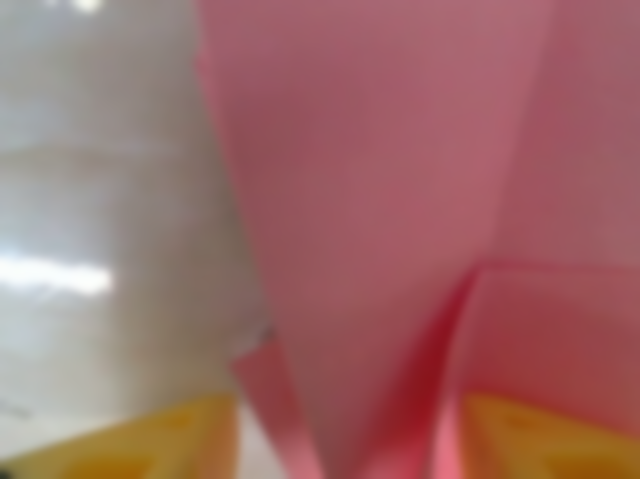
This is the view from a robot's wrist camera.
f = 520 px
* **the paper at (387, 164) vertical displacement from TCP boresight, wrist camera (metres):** up: 0.05
